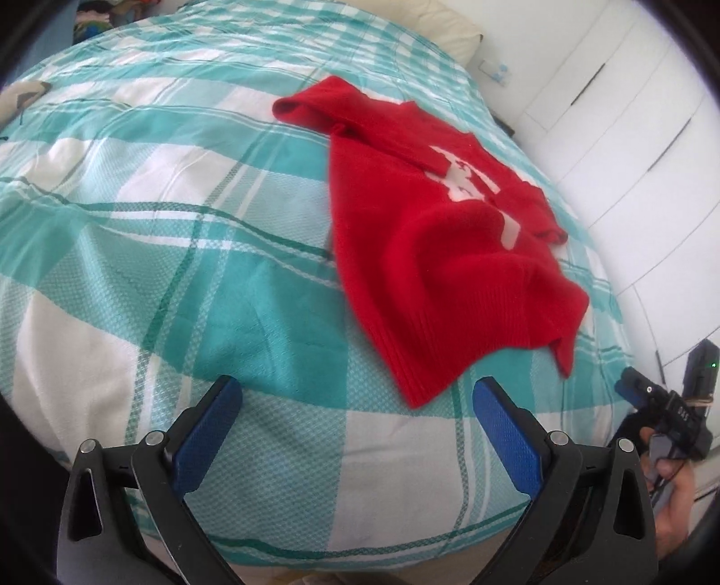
Depth to the spot at pixel 188,91, please.
[A] 22 centimeters
[B] 38 centimeters
[C] 13 centimeters
[A] 22 centimeters

Pick the nearer of the spot at pixel 240,181 and the spot at pixel 231,464.
[A] the spot at pixel 231,464
[B] the spot at pixel 240,181
[A] the spot at pixel 231,464

How much distance separates the camera from the spot at pixel 445,73?
[A] 103 centimeters
[B] 69 centimeters
[C] 228 centimeters
[D] 154 centimeters
[A] 103 centimeters

What is the true 3D distance from the spot at pixel 188,91 to the spot at pixel 445,73?
[A] 76 centimeters
[B] 42 centimeters
[C] 139 centimeters
[C] 139 centimeters

